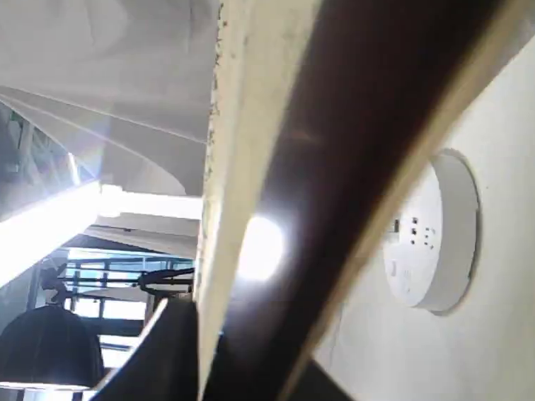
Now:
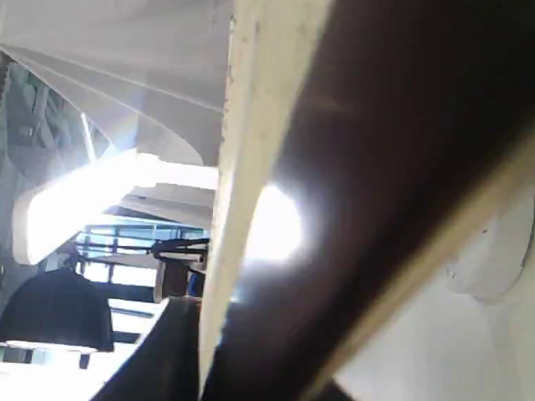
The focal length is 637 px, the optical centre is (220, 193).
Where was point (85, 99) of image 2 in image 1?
[66, 133]
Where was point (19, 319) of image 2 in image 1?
[8, 359]
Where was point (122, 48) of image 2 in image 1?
[100, 83]
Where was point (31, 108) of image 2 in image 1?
[17, 145]
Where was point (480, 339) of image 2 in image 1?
[438, 351]
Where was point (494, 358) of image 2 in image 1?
[450, 368]
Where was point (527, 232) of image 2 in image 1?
[472, 245]
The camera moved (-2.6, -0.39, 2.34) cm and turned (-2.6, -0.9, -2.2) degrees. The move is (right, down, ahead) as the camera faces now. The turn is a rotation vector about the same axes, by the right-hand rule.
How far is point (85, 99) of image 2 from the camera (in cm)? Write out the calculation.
Same point in image 1: (66, 133)
Lens distortion: small
Corrected for the turn = (66, 133) rotated by (2.6, 0.9, 2.2) degrees = (79, 98)
Shift in x = 79 − 85 = -6 px, too small to triangulate
Depth ≈ 236.9 cm
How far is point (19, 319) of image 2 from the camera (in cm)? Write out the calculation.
Same point in image 1: (8, 359)
Lens distortion: small
Corrected for the turn = (8, 359) rotated by (2.6, 0.9, 2.2) degrees = (16, 320)
Shift in x = 16 − 19 = -3 px, too small to triangulate
Depth ≈ 421.9 cm
